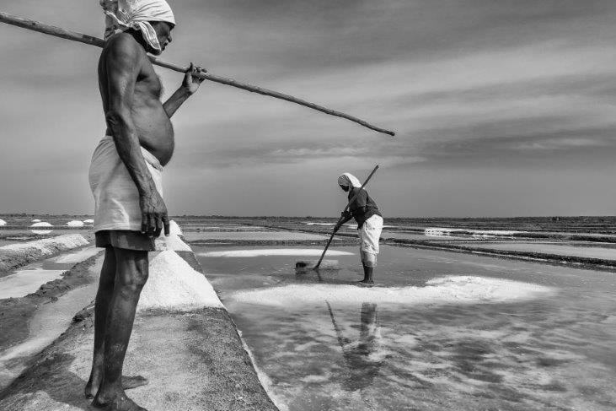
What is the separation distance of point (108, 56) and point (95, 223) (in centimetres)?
63

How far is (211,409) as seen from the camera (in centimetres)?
162

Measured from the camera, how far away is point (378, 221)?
6239 mm

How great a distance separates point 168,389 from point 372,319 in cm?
230

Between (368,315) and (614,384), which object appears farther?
(368,315)

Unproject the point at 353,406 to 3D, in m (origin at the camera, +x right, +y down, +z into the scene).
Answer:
(0.19, 0.87, 2.05)

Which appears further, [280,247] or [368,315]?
[280,247]

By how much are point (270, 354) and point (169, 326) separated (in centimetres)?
63

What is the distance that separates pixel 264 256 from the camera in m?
9.53

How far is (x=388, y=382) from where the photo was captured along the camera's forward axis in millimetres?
2361

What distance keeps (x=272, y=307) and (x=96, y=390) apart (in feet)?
8.47

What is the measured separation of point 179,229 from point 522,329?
9914 millimetres

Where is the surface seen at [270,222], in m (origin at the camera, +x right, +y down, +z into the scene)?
(-3.87, 1.66, 45.58)

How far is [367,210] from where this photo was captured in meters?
6.27

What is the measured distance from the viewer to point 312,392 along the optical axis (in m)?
2.19

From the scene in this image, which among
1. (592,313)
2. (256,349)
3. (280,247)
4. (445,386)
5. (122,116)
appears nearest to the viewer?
(122,116)

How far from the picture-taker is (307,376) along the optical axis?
2.41 m

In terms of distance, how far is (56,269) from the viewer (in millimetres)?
6353

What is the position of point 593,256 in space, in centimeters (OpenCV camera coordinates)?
(589, 104, 998)

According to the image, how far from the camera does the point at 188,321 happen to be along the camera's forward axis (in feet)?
9.14

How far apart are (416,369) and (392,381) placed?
0.27 metres

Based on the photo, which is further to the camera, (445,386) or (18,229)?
(18,229)

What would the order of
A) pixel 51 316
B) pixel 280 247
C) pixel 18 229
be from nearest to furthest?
pixel 51 316
pixel 280 247
pixel 18 229
